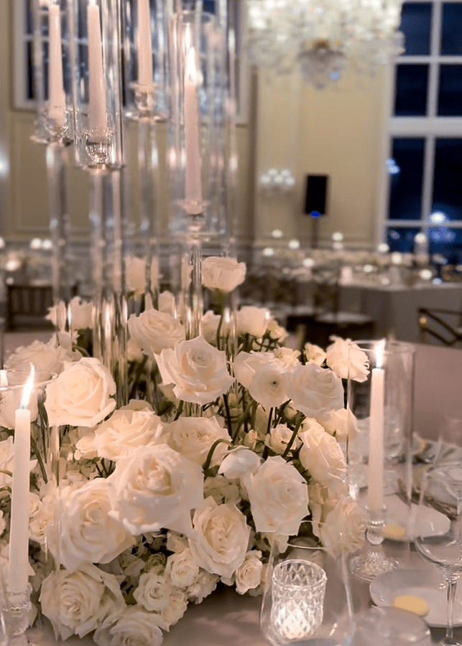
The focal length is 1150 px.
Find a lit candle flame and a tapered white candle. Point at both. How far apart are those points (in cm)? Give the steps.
Lit candle flame: pixel (28, 388), depth ≈ 130.4 cm
Tapered white candle: pixel (21, 497), depth ≈ 128.8 cm
Difference across the image ≈ 12.1 cm
Depth difference = 130.4 - 128.8 = 1.6 cm
Total distance = √(difference across the image² + depth difference²) = √(12.1² + 1.6²) = 12.2 cm
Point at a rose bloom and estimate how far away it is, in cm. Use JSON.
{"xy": [155, 490], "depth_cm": 128.6}
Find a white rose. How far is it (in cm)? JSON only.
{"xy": [90, 527], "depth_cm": 133.8}
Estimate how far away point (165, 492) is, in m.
1.296
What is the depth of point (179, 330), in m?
1.624
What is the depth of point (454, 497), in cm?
140.6
